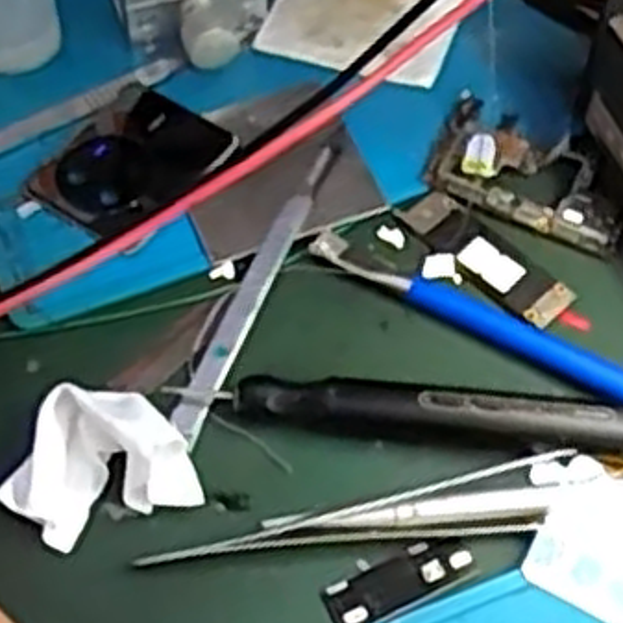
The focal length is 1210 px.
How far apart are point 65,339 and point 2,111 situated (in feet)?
0.34

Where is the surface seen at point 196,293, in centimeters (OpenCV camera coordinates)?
(-3.9, -0.6, 41.0)

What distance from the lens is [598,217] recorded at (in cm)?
42.4

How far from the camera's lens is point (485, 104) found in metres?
0.45

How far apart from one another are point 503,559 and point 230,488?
85 mm

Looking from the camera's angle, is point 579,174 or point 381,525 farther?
point 579,174

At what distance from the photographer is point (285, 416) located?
0.38 m

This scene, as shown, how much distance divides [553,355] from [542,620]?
8.7 centimetres

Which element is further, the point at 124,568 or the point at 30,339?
the point at 30,339

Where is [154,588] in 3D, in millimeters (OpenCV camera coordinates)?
(-45, 80, 355)

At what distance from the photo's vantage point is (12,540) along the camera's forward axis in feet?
1.19

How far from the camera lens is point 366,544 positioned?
1.175 ft

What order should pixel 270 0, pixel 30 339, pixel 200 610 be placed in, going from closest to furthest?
pixel 200 610, pixel 30 339, pixel 270 0

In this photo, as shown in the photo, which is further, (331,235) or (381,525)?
(331,235)

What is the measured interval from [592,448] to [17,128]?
9.24 inches

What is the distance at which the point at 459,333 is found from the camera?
0.40 meters

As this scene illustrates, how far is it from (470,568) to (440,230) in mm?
124

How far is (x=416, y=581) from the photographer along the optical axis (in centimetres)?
35.4

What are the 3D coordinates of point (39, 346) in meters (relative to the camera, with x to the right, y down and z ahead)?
(-0.089, 0.011, 0.401)

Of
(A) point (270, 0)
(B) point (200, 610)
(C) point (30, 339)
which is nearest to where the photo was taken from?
(B) point (200, 610)

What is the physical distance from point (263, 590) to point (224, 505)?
0.097ft

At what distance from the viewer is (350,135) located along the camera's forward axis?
439 millimetres

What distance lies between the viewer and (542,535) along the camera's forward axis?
1.171ft
